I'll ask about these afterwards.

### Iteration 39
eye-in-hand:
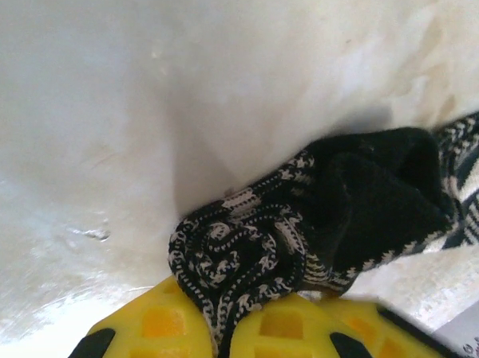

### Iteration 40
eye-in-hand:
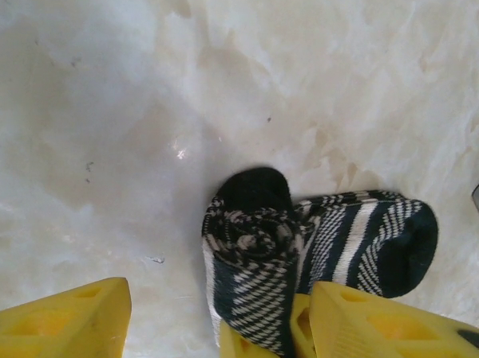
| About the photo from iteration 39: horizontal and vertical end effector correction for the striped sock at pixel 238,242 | right by 0.4 cm / up by 2.3 cm |
